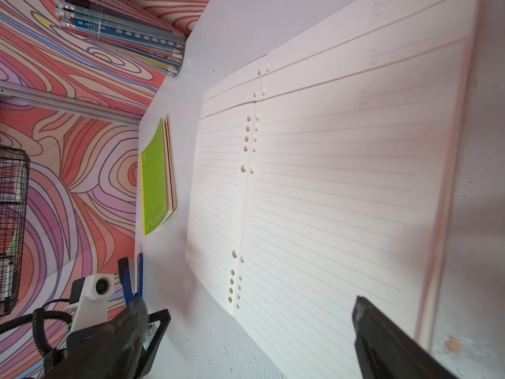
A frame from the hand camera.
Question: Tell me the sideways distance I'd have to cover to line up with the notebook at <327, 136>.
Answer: 2.1 inches to the right

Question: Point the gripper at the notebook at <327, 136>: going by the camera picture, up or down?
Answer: Up

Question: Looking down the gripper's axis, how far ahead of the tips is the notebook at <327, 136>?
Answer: Approximately 3.7 inches

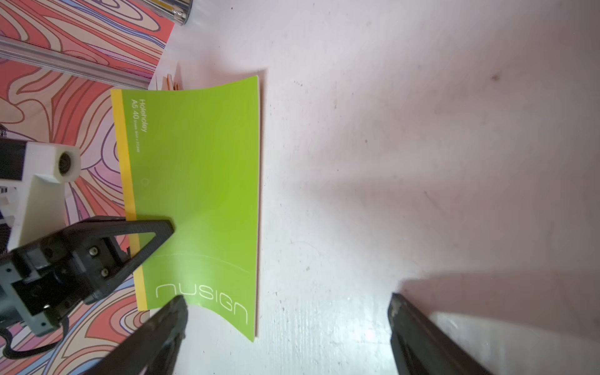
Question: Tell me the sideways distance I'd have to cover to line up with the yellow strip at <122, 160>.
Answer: 6.9 inches to the left

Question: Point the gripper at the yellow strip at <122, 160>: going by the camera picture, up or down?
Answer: Up

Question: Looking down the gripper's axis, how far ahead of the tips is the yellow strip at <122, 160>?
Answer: Approximately 5.4 inches

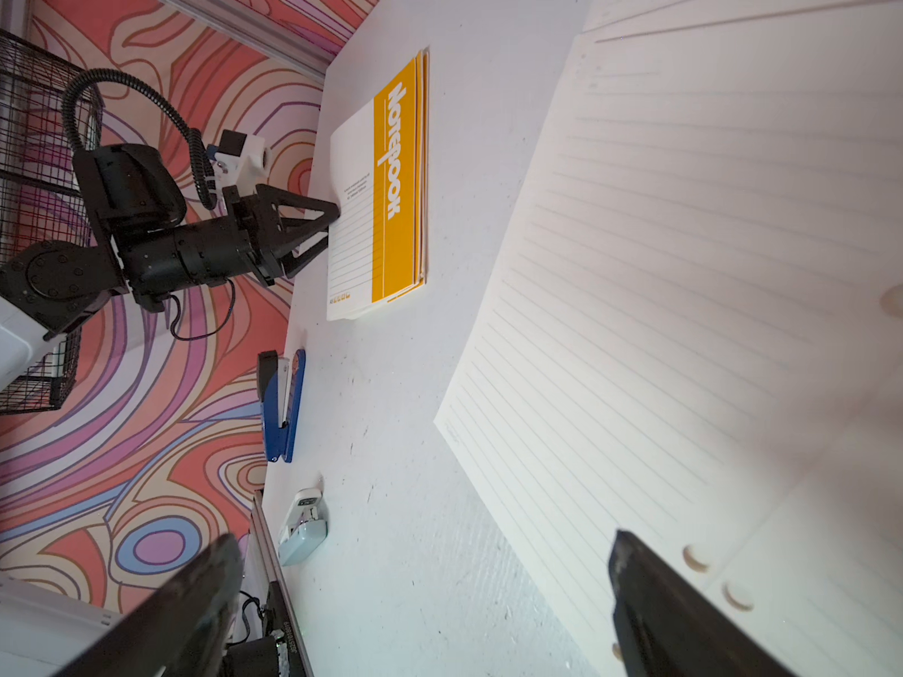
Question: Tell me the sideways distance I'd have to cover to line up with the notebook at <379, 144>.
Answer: 2.2 inches to the left

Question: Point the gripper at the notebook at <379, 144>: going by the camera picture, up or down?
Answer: Up

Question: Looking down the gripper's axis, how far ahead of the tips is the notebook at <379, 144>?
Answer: Approximately 14.8 inches

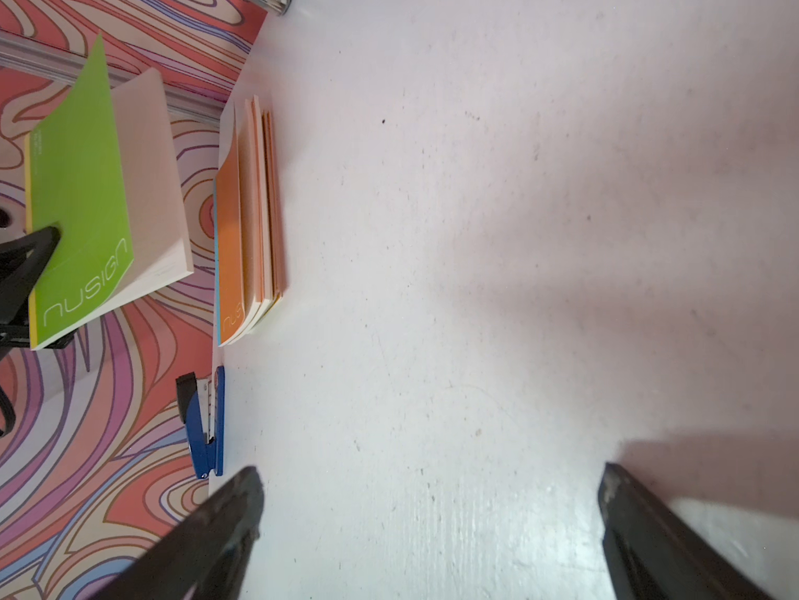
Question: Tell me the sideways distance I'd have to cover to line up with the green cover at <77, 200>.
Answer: 12.0 inches to the left

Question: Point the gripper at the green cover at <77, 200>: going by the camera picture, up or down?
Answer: Up

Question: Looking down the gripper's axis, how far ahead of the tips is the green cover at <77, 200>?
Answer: Approximately 9.0 inches

